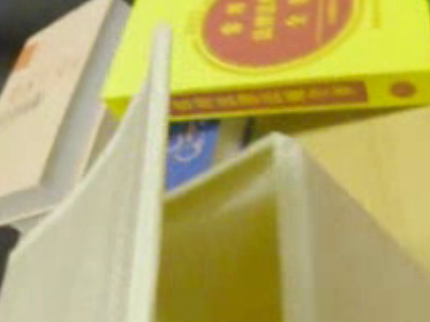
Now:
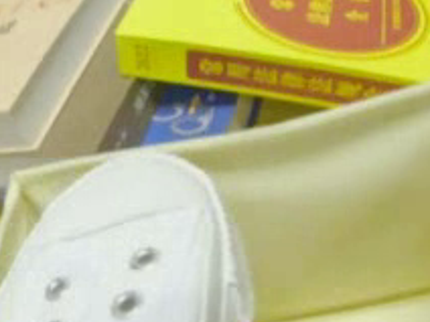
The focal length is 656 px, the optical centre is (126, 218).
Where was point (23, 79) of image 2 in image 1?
[47, 150]
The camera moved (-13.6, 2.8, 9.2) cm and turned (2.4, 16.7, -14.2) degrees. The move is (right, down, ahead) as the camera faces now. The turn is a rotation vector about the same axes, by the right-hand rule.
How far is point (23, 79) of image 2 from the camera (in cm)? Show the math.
Match in image 1: (47, 150)
Lens distortion: too large to triangulate
Depth by eye ≈ 42.8 cm
